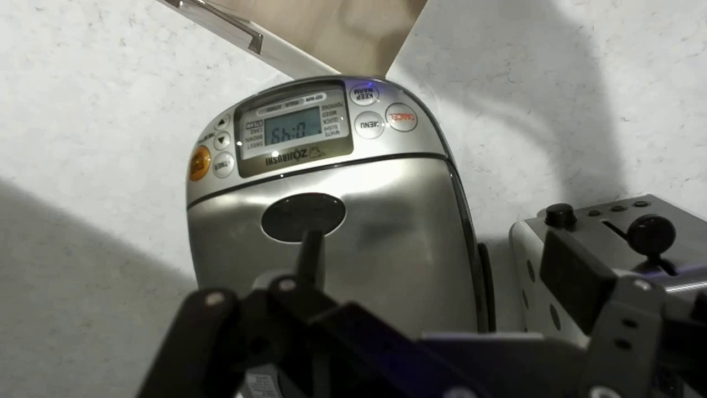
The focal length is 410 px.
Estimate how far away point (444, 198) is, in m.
0.282
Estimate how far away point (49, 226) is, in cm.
52.1
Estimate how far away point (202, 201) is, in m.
0.294
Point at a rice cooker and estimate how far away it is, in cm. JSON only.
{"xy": [322, 156], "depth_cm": 27.4}
